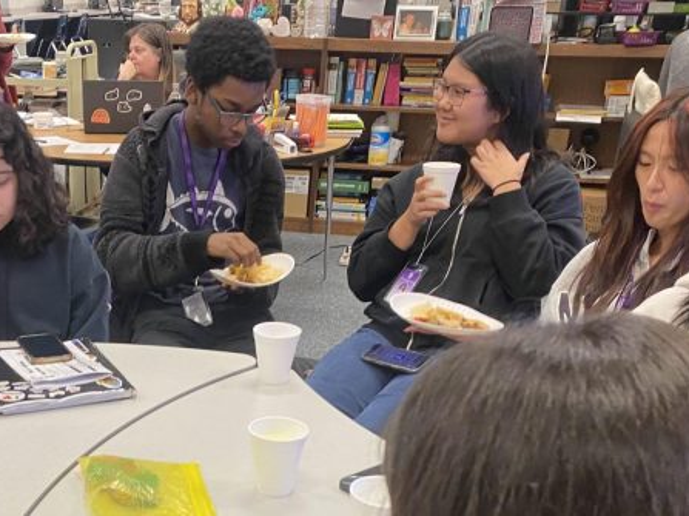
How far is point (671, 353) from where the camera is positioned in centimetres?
48

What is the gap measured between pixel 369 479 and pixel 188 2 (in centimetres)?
436

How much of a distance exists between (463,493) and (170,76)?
161 inches

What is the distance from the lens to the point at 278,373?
135 centimetres

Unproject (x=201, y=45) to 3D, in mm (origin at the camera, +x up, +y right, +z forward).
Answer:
(559, -377, 1975)

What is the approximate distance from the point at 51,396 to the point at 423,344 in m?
0.97

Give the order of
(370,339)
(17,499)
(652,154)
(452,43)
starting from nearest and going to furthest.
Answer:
(17,499) < (652,154) < (370,339) < (452,43)

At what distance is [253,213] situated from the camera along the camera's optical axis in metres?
2.15

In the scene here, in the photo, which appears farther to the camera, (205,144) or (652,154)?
(205,144)

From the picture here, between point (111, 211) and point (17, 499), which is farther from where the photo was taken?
point (111, 211)

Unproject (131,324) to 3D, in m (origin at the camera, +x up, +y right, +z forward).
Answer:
(-0.18, -0.59, 2.08)

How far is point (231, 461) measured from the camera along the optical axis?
1.12m

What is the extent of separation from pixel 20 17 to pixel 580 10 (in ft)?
26.7

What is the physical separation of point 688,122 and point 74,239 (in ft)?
4.42

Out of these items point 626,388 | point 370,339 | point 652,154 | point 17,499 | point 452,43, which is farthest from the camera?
point 452,43

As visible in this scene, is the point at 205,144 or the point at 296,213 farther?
the point at 296,213

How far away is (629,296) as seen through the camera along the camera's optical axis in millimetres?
1625

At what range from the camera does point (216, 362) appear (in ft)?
4.68

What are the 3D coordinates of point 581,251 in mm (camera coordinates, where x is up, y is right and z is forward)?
(15, 564, 1800)

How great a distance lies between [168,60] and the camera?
4.20 m

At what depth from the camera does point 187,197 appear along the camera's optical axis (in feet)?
6.75

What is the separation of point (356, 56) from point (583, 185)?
5.32 feet

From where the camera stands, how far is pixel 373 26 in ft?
14.7
